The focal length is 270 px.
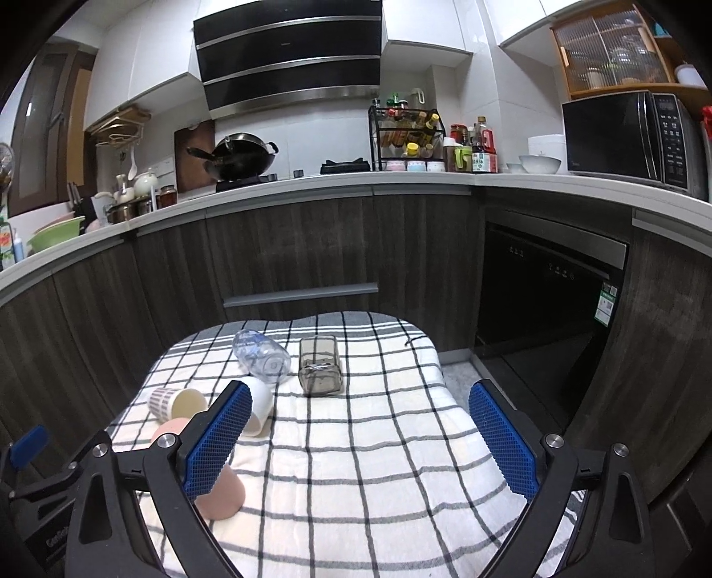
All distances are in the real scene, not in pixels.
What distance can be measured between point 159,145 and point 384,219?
1385 millimetres

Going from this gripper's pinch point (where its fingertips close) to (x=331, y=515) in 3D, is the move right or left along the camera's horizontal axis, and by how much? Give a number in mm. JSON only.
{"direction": "left", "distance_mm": 31}

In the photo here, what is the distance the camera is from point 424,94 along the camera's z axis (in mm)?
1076

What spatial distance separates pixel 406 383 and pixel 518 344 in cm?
54.8

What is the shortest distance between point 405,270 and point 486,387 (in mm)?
880

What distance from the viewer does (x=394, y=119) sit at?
3.380ft

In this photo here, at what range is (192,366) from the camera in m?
0.466

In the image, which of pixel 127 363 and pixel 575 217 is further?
pixel 127 363

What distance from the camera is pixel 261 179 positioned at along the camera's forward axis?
0.974 m

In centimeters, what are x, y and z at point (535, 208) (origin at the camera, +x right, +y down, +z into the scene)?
(46.3, -26.0, 58.8)

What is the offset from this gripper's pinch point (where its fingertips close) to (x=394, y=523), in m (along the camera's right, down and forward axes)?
(0.032, 0.175, 0.075)

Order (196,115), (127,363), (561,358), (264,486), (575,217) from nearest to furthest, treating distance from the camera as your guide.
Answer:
1. (264,486)
2. (575,217)
3. (561,358)
4. (127,363)
5. (196,115)

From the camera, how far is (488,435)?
3.32 inches

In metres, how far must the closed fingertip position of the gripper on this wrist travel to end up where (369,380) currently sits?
0.304

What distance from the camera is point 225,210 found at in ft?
2.627

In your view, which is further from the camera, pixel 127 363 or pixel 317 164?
pixel 317 164

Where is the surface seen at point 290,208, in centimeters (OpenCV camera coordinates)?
(-22.7, -31.7, 82.6)

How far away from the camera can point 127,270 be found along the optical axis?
2.508 feet

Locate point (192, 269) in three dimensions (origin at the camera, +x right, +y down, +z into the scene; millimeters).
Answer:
(-616, -137, 867)

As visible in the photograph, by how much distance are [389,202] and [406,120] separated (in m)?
0.556

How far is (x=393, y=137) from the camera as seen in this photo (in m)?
1.120

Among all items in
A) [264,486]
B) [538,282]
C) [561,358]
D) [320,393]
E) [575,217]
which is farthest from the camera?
[538,282]

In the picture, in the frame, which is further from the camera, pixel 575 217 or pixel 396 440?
pixel 575 217

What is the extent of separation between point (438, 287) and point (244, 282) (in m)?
0.703

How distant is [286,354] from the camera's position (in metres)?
0.424

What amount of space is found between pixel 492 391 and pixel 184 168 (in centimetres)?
165.8

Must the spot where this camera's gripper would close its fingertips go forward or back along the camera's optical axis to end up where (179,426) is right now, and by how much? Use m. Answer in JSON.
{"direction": "forward", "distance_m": 0.071}
